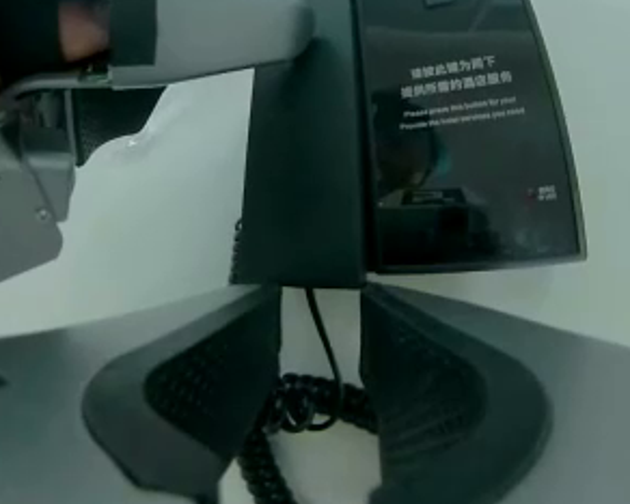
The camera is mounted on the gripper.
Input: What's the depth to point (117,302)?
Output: 24.5 centimeters
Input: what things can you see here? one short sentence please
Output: a black phone with its handset and coiled cord on a pale surface, gripper fingers, and part of some other equipment at the left.
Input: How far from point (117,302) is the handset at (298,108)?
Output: 21.9 centimeters
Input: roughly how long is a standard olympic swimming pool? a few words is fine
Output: 50 metres
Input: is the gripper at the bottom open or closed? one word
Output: open
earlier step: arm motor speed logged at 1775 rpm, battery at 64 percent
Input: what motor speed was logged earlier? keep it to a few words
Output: 1775 rpm
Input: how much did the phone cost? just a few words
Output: can't tell from a photo
